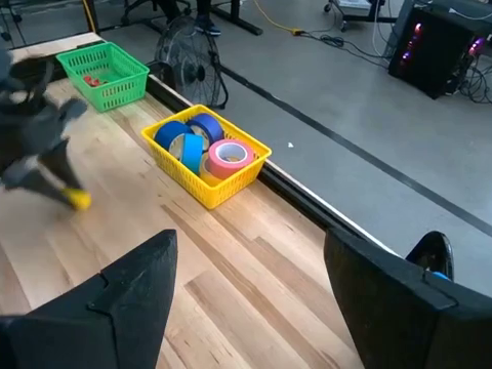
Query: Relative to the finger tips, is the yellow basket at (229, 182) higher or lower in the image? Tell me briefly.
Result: The yellow basket at (229, 182) is higher in the image.
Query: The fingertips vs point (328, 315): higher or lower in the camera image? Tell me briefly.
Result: In the camera image, the fingertips appear higher than point (328, 315).
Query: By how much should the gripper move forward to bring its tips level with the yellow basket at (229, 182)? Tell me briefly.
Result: 11.4 inches in the pointing direction.
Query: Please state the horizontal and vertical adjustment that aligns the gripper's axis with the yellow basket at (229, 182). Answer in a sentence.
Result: Move the gripper 0.2 inches to the left and 3.4 inches down.
